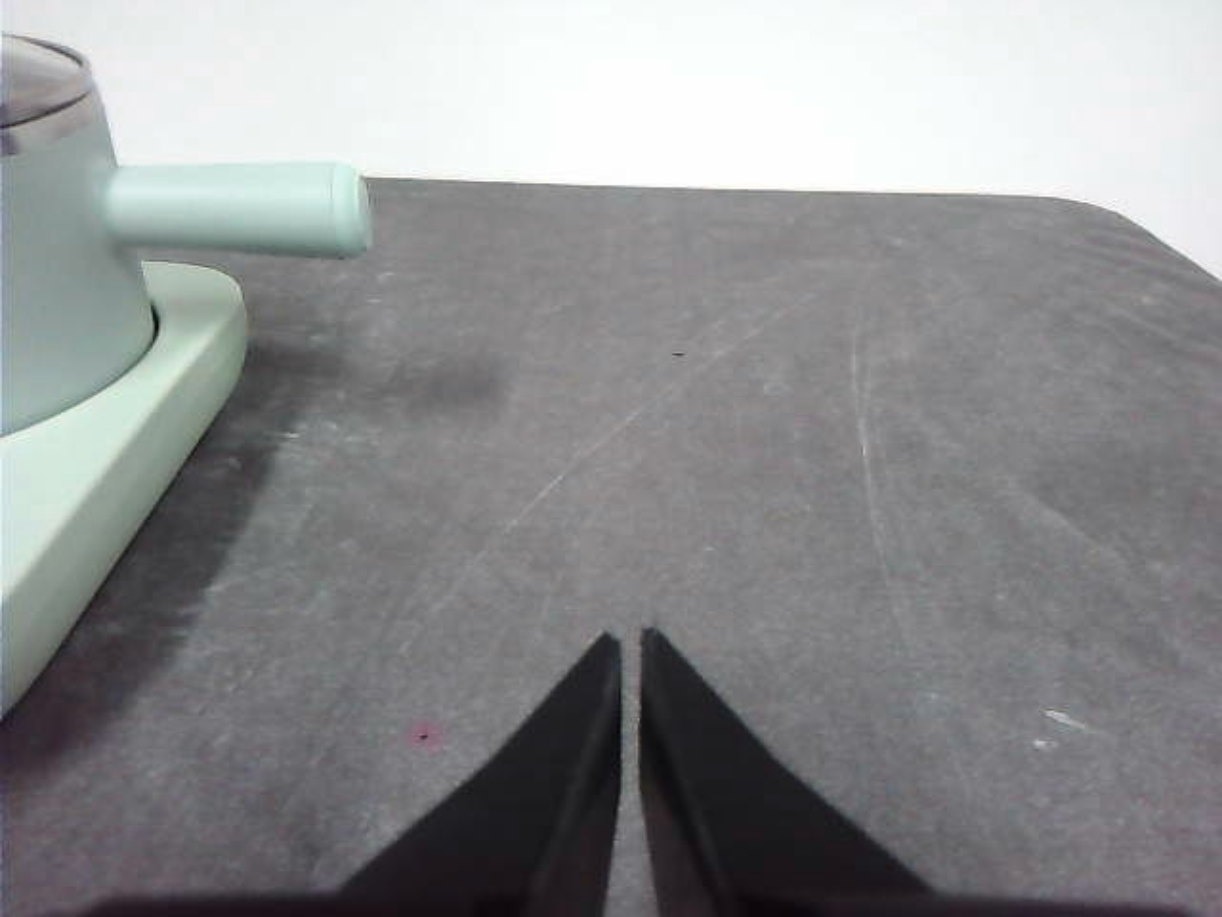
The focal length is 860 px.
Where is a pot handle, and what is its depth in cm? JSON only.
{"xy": [294, 209], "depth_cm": 28.2}
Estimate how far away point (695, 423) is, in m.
0.398
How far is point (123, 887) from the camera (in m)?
0.207
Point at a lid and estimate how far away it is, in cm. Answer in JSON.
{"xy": [44, 77], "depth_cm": 27.6}
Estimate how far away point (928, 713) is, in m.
0.264
